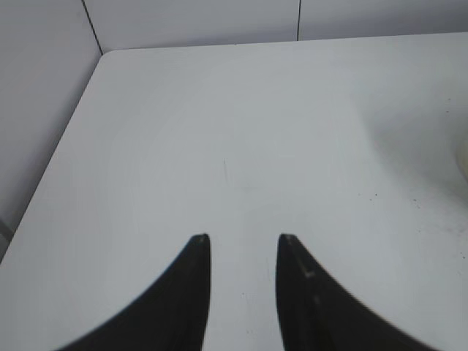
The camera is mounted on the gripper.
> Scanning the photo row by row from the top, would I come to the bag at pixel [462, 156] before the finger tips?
yes
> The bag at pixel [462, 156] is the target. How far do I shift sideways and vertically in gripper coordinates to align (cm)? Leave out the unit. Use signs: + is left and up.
[-28.3, -8.3]
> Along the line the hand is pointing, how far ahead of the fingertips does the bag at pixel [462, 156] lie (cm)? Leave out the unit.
33.0
